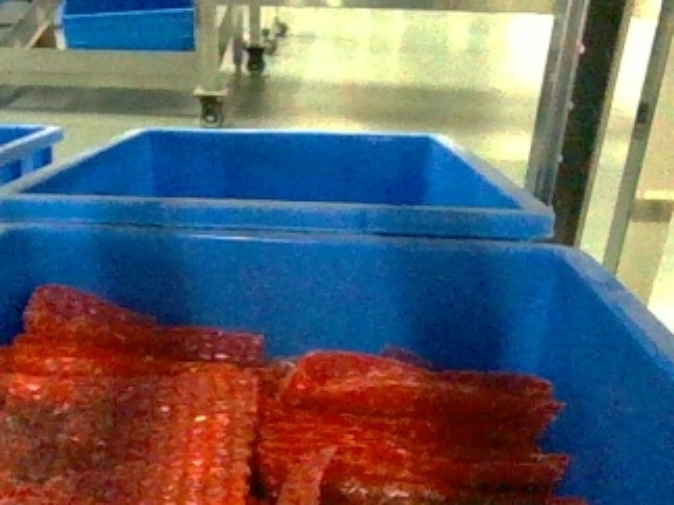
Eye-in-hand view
Point <346, 379> sits 41.6 cm from the camera.
Of point <80, 319> and point <666, 1>, the shallower in depth is point <80, 319>.
The z-distance from the camera to point <381, 375> is 42.2 cm.
The z-distance from the camera to point <144, 445> is 37.6 cm.
The camera sees point <593, 80> at a depth of 75.8 cm.
Point <171, 466> has a depth from the camera of 36.1 cm.
Point <381, 375> and point <80, 319> are 17.4 cm apart.
